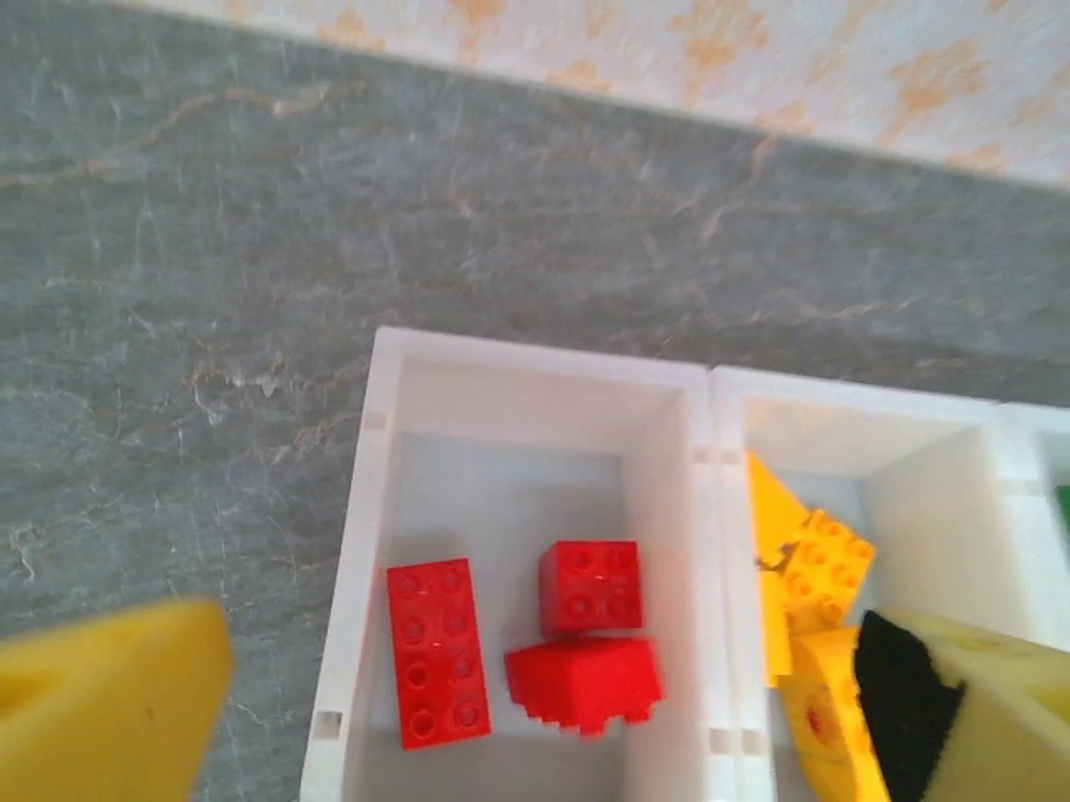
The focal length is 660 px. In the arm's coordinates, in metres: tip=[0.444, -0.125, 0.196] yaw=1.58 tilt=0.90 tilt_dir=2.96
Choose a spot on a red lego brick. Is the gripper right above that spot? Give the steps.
Red lego brick: pixel (443, 709)
Going straight down, the gripper lands at: (443, 679)
Offset right in the picture: about 0.001 m
Offset up in the picture: about -0.010 m
Picture right, in the arm's axes = (cos(yaw), sin(yaw)) = (cos(1.58), sin(1.58)) = (-0.009, 1.000)
Picture up, in the arm's axes = (-sin(yaw), cos(yaw)) = (-1.000, -0.009)
Move = offset right * picture right + offset up * picture up = 0.001 * (-0.009, 1.000) + (-0.010) * (-1.000, -0.009) = (0.010, 0.001) m
Target = tip + move = (0.444, -0.125) + (0.010, 0.001) = (0.454, -0.124) m
Distance to move = sqrt(0.010^2 + 0.001^2) = 0.010 m
Lined up (within 0.02 m)? 0.010 < 0.02, so yes
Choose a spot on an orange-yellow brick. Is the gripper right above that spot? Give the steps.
Orange-yellow brick: pixel (830, 560)
Going straight down, the gripper lands at: (443, 679)
Offset right in the picture: about 0.165 m
Offset up in the picture: about 0.047 m
Picture right, in the arm's axes = (cos(yaw), sin(yaw)) = (cos(1.58), sin(1.58)) = (-0.009, 1.000)
Picture up, in the arm's axes = (-sin(yaw), cos(yaw)) = (-1.000, -0.009)
Move = offset right * picture right + offset up * picture up = 0.165 * (-0.009, 1.000) + 0.047 * (-1.000, -0.009) = (-0.048, 0.165) m
Target = tip + move = (0.444, -0.125) + (-0.048, 0.165) = (0.396, 0.040) m
Distance to move = sqrt((-0.048)^2 + 0.165^2) = 0.172 m
Lined up (within 0.02 m)? 0.172 >= 0.02, so no
